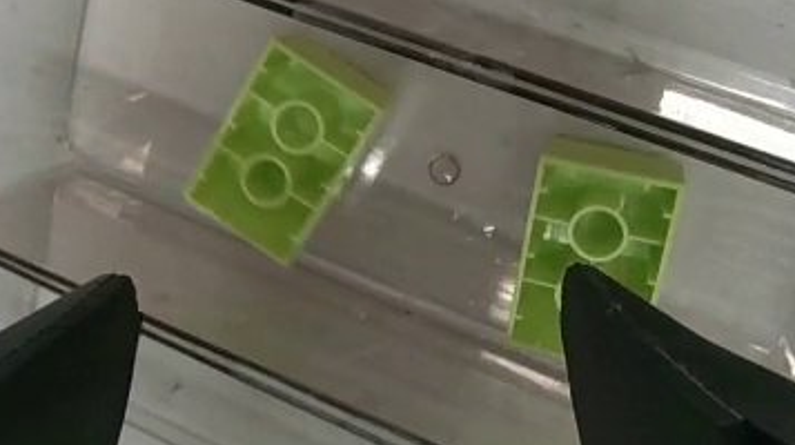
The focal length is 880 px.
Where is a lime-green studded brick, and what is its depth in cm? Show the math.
Pixel: (292, 141)
Edge pixels: (240, 233), (337, 58)
Apparent size = √((337 − 240)² + (233 − 58)²) = 200 px
True size ≈ 5.0 cm
Distance from the camera = focal length × true size / apparent size = 880 × 5.0 / 200 = 22.0 cm
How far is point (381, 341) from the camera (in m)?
0.248
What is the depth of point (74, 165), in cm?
26.5
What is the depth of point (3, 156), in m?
0.272
